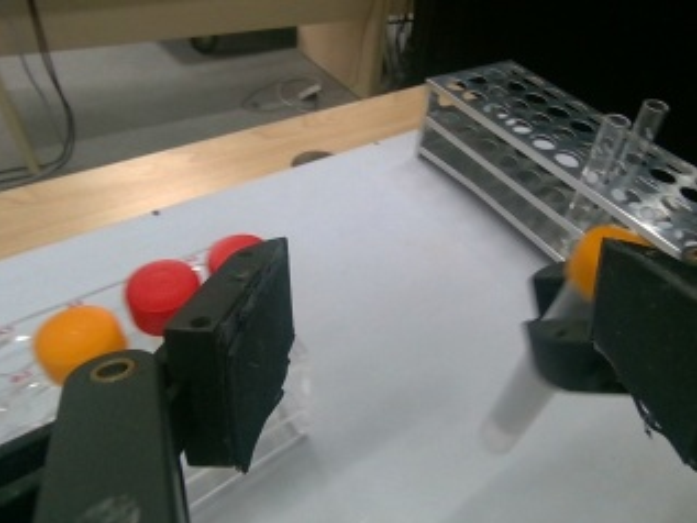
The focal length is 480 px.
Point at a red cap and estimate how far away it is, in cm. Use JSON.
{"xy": [161, 286], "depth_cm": 13.5}
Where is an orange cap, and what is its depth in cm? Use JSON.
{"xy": [78, 335], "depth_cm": 12.7}
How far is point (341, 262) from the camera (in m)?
0.330
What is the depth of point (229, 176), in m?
0.414
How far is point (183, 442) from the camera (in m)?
0.070
